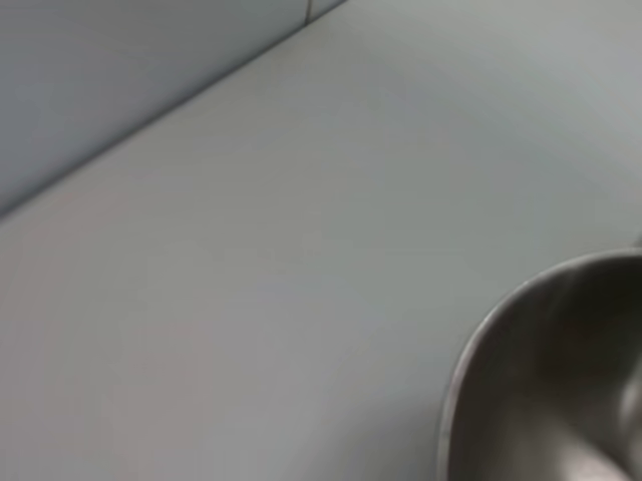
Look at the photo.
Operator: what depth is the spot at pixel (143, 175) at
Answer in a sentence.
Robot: The depth is 348 mm.
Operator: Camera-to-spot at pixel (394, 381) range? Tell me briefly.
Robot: Maybe 296 mm.
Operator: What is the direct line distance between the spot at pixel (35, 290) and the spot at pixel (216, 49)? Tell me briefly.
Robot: Close to 185 mm.
